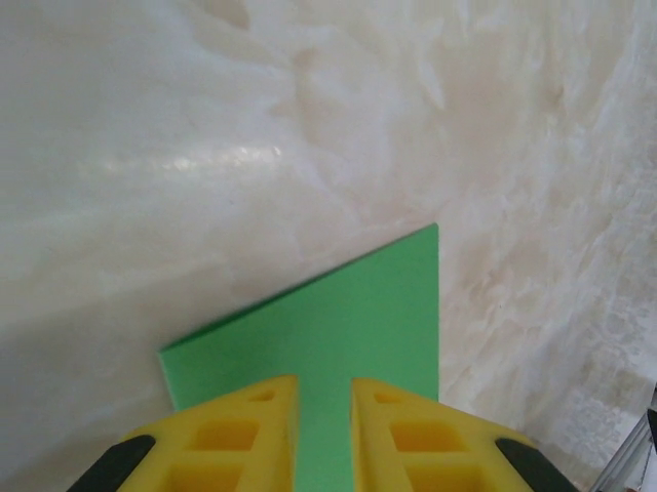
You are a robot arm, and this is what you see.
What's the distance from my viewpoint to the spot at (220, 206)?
9 centimeters
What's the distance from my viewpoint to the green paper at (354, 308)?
12 centimeters
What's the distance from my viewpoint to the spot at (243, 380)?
10 centimeters
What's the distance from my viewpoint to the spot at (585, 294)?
26 centimeters
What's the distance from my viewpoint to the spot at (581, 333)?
27 centimeters
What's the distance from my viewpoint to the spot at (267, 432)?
7 centimeters
